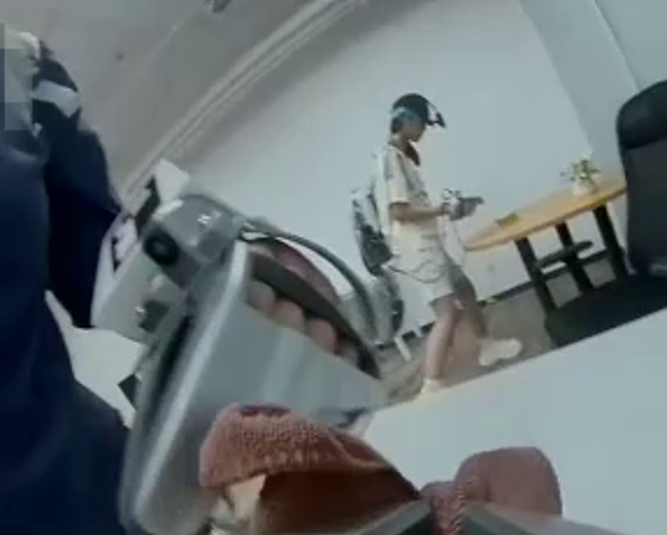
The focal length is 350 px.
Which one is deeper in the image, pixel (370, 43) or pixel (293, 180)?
Pixel (293, 180)
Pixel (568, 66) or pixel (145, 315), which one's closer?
Pixel (145, 315)
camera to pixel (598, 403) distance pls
About 0.21 metres
